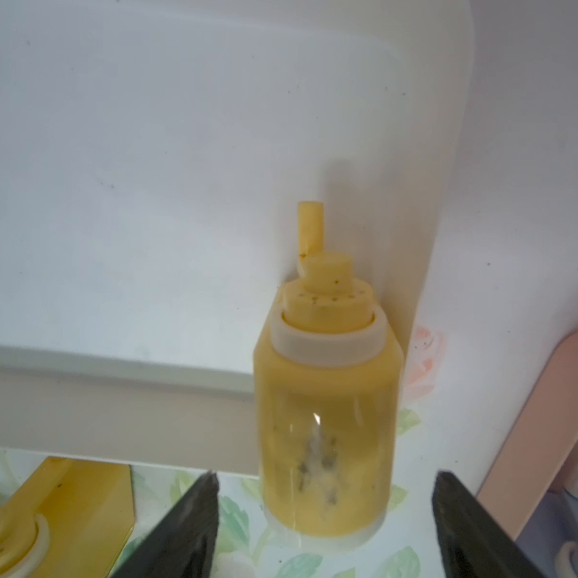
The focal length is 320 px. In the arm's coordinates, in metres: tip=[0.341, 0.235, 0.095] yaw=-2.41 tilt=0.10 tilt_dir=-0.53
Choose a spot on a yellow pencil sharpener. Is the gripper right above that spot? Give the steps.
Yellow pencil sharpener: at (324, 400)
Spot straight below the gripper: (328, 485)
Gap right in the image ≈ -0.002 m
Gap up in the image ≈ 0.028 m
Image right, in the arm's axes = (cos(yaw), sin(yaw)) = (cos(-2.41), sin(-2.41)) = (-0.744, -0.668)
Image up, in the arm's axes = (-sin(yaw), cos(yaw)) = (0.668, -0.744)
Move = gap right · image right + gap up · image up = -0.002 · (-0.744, -0.668) + 0.028 · (0.668, -0.744) = (0.020, -0.019) m
Target = tip + move = (0.341, 0.235) + (0.020, -0.019) = (0.361, 0.216) m
Length of the move = √(0.020² + (-0.019)²) = 0.028 m
Lined up (within 0.02 m)? 0.028 ≥ 0.02, so no
